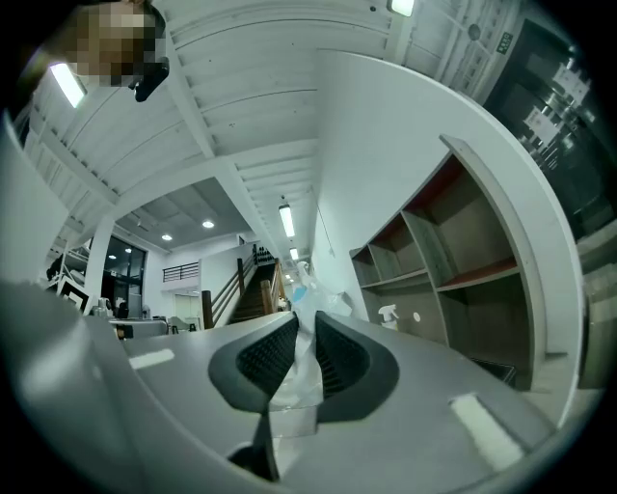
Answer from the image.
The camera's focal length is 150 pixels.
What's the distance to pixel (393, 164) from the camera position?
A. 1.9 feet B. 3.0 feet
A. 1.9 feet
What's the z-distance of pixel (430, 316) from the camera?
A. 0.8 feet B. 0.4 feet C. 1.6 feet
C. 1.6 feet
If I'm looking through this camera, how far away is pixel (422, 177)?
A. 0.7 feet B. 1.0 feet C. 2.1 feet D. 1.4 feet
D. 1.4 feet
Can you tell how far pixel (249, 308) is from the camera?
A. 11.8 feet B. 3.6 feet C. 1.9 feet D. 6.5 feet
A. 11.8 feet
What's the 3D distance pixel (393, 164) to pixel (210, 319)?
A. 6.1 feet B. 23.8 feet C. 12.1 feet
C. 12.1 feet
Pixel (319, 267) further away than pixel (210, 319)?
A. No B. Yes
B. Yes
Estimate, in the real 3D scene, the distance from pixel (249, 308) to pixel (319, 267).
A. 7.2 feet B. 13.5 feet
A. 7.2 feet
